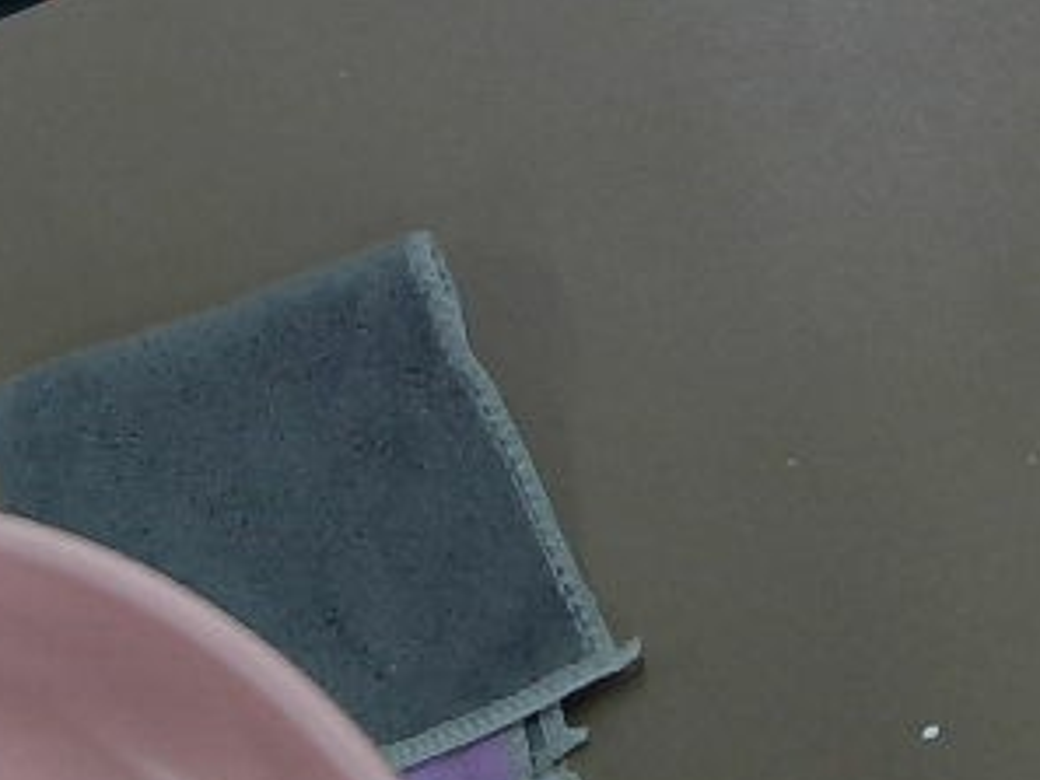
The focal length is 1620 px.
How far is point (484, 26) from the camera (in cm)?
37.7
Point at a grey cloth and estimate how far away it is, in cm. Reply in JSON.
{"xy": [306, 449], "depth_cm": 36.4}
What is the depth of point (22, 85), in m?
0.411
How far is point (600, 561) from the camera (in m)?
0.351
